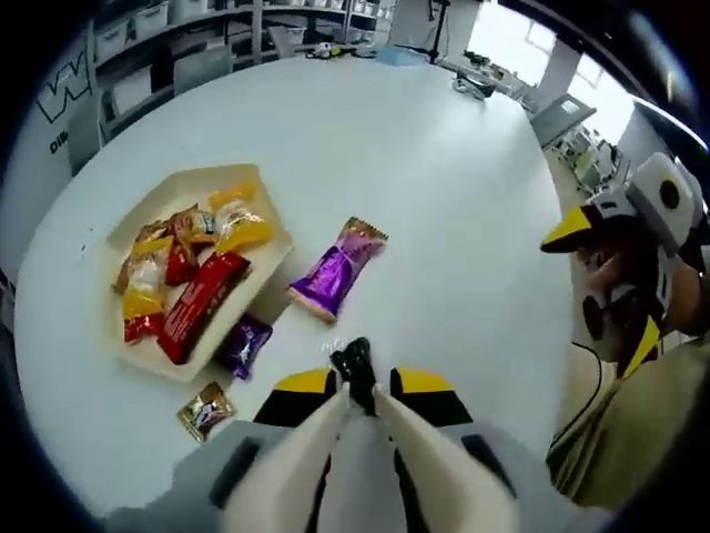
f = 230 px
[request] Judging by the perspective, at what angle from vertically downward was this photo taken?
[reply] 32°
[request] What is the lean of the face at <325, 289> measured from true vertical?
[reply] 74°
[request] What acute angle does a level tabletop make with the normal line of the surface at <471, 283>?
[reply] 90°
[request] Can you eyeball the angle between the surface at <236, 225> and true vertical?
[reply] 77°
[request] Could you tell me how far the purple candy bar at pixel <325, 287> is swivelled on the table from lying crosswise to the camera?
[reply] 58°
